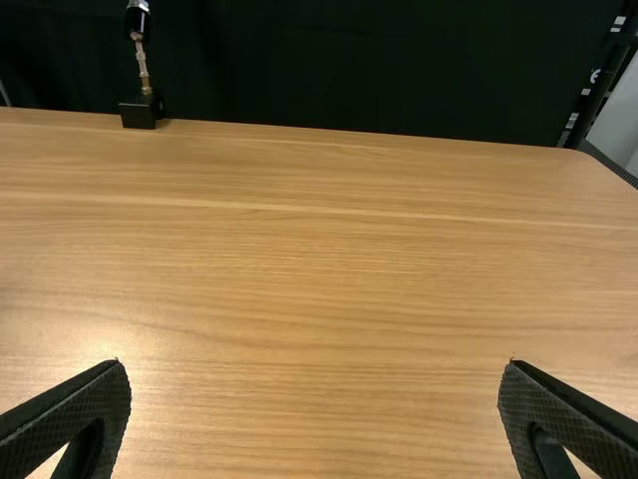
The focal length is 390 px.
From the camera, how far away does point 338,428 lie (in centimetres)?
23.0

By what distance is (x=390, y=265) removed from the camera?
13.97 inches

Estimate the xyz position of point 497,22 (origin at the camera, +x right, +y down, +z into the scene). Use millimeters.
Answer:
(336, -398, 695)

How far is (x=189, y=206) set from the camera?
406 millimetres

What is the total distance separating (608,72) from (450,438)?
0.86 m

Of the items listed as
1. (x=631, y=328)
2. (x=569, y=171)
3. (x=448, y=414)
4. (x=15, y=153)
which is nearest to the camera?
(x=448, y=414)

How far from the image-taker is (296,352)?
0.27 metres

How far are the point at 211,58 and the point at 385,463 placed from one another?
72.8 cm

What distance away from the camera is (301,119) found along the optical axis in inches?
31.38

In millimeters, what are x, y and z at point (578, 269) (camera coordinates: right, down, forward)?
(258, 28, 372)

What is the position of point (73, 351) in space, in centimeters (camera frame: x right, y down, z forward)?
(-16.0, 7.4, 25.6)

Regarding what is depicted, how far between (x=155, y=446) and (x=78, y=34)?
2.521 ft

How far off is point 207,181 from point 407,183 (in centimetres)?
24.2

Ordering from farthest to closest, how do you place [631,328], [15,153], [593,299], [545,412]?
1. [15,153]
2. [593,299]
3. [631,328]
4. [545,412]

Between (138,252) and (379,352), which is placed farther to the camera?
(138,252)

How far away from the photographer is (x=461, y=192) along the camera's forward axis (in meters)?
0.48

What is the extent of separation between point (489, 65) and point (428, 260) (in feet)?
1.87

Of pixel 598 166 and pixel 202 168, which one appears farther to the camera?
pixel 598 166

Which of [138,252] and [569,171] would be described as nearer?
[138,252]

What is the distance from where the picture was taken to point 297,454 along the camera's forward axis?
217mm

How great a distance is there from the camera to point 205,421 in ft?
0.75

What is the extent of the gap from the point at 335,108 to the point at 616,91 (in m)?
1.90

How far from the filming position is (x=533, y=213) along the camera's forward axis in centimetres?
45.2
